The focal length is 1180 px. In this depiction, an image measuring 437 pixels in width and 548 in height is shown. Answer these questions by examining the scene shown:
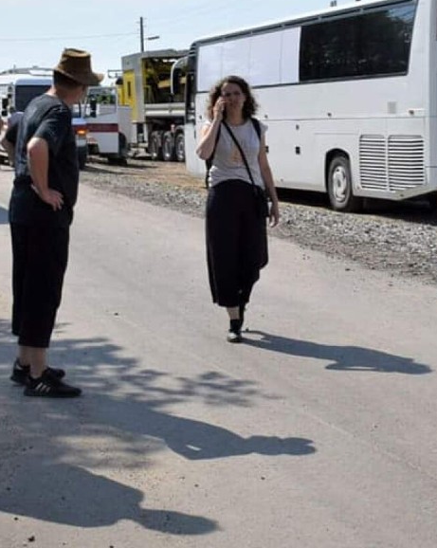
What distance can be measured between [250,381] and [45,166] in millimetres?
1868

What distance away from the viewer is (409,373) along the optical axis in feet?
24.7

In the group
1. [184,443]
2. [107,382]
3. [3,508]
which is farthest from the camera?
[107,382]

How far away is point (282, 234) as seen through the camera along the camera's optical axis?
15.5 metres

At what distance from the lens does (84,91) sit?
7.08 meters

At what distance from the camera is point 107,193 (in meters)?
22.5

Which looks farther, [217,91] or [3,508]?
[217,91]

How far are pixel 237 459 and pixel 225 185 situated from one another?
3108mm

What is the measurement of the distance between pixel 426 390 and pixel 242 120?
8.17 ft

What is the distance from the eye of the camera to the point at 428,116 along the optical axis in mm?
17231

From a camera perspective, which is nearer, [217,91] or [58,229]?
[58,229]

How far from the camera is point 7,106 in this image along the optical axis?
35.7 meters

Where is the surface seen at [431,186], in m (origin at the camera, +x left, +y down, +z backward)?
(-3.10, -1.27, -17.13)

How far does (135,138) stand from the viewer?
41.9m

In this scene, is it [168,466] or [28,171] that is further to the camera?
[28,171]

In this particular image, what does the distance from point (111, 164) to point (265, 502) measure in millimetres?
32687

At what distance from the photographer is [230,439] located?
6.11 m

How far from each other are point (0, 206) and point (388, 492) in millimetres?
15041

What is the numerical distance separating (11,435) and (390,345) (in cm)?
317

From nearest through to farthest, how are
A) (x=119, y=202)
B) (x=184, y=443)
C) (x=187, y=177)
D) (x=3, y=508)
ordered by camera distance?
(x=3, y=508)
(x=184, y=443)
(x=119, y=202)
(x=187, y=177)

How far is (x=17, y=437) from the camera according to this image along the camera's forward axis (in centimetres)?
614

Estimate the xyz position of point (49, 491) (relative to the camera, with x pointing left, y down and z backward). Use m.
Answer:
(0.75, 0.96, -5.30)

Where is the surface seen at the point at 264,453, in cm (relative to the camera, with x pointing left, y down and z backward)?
(-23, 88, -587)
